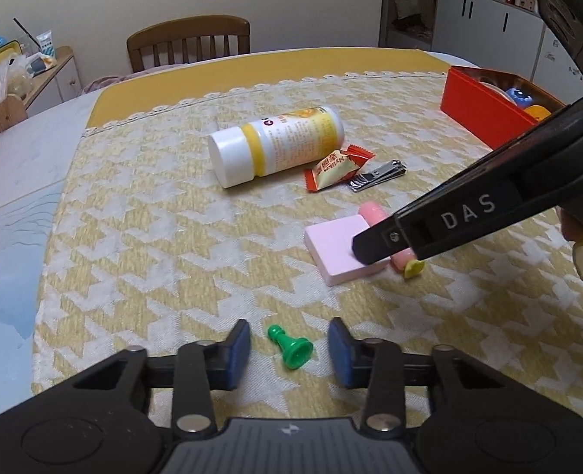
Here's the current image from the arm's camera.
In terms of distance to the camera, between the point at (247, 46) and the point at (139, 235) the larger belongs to the point at (247, 46).
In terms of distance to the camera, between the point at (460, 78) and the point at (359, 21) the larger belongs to the point at (359, 21).
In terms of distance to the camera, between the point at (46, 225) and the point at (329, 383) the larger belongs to the point at (46, 225).
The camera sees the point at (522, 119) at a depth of 26.0 centimetres.
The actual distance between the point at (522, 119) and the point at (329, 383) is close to 31.8 centimetres.
